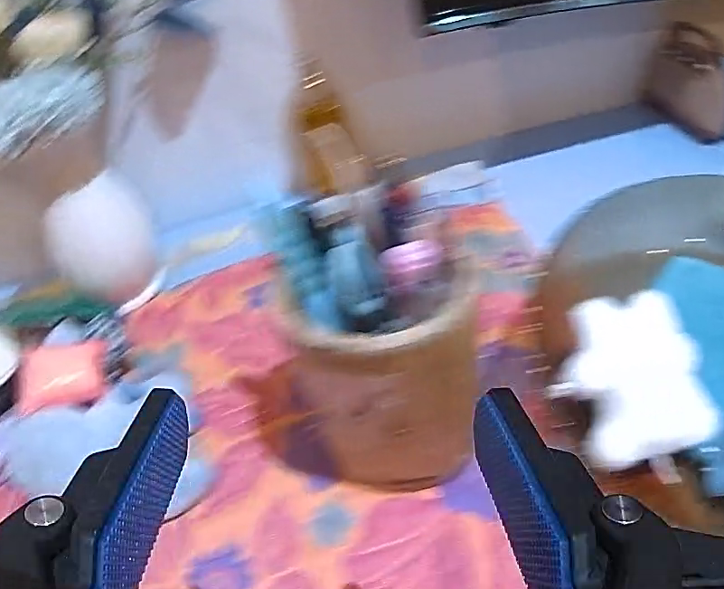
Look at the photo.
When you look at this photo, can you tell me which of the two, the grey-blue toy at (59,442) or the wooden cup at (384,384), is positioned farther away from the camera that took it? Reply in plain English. The grey-blue toy lies farther out.
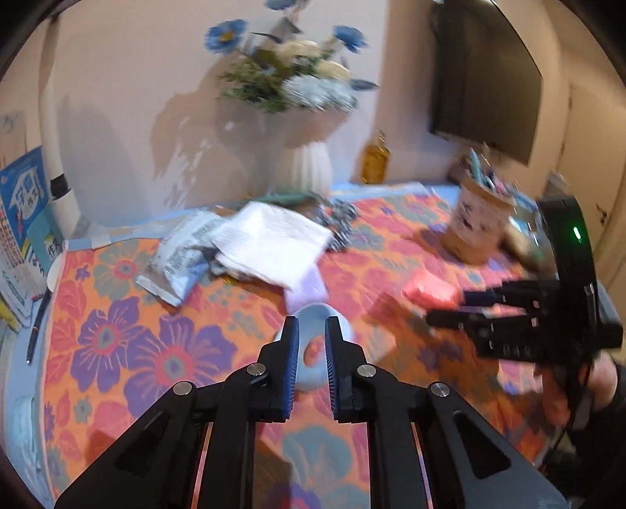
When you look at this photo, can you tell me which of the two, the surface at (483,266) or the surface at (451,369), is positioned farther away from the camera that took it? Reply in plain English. The surface at (483,266) lies farther out.
